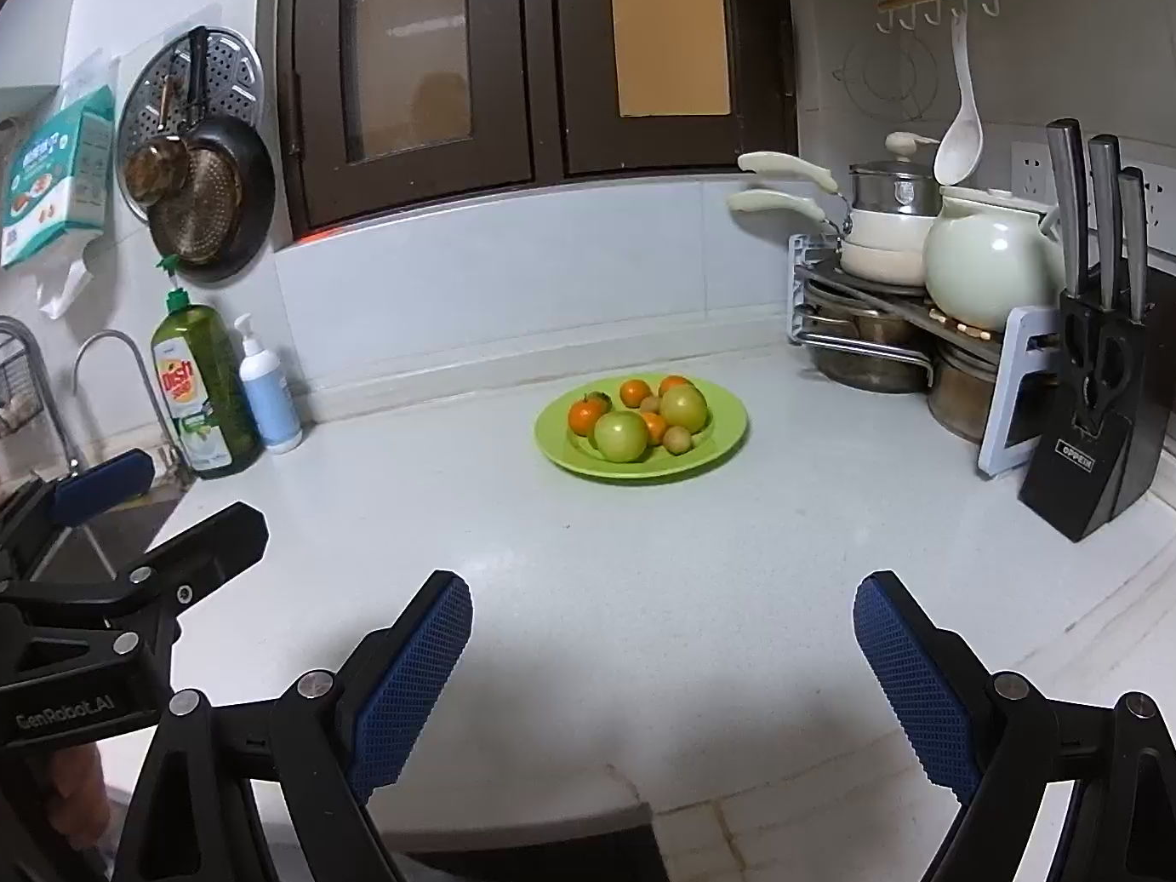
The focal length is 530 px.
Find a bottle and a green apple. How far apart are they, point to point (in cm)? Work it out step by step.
Bottle: pixel (260, 371), depth ≈ 50.2 cm
Green apple: pixel (619, 432), depth ≈ 47.0 cm
Difference across the image ≈ 46.0 cm
Depth difference = 50.2 - 47.0 = 3.2 cm
Distance = √(difference across the image² + depth difference²) = √(46.0² + 3.2²) = 46.1 cm
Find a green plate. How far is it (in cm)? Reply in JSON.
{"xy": [728, 425], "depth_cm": 52.8}
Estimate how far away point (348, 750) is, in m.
0.06
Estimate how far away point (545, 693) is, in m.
0.28
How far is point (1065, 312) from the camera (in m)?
0.31
